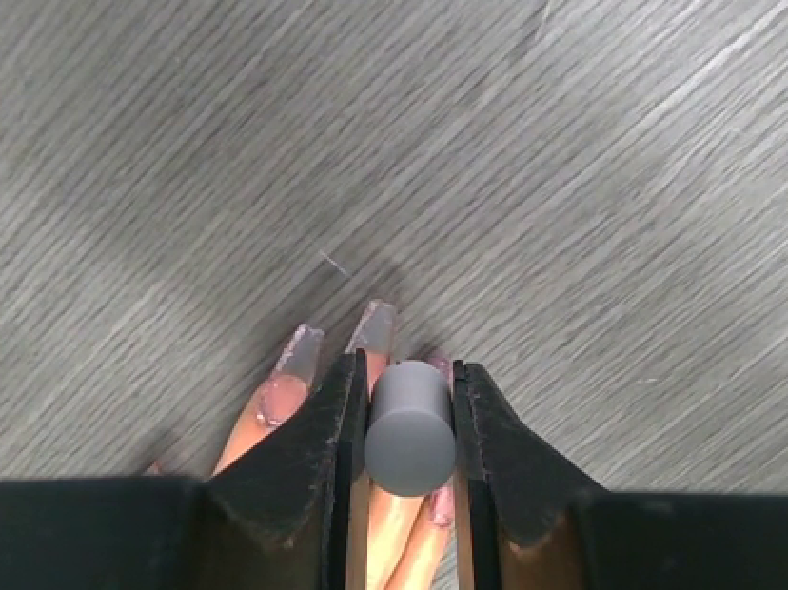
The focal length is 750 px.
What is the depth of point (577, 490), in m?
0.084
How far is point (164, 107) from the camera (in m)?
0.158
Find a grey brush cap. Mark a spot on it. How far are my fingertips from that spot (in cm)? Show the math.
Where the fingertips would meet: at (417, 382), depth ≈ 14.9 cm
Grey brush cap: at (410, 444), depth ≈ 12.3 cm
Forward = object depth − fingertip depth = 12.3 − 14.9 = -2.6 cm
Right of the fingertips ≈ -0.1 cm
Down from the fingertips ≈ 0.7 cm
Straight-line distance = √(forward² + right² + down²) = √((-2.6)² + (-0.1)² + 0.7²) = 2.7 cm
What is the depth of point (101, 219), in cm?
16.8
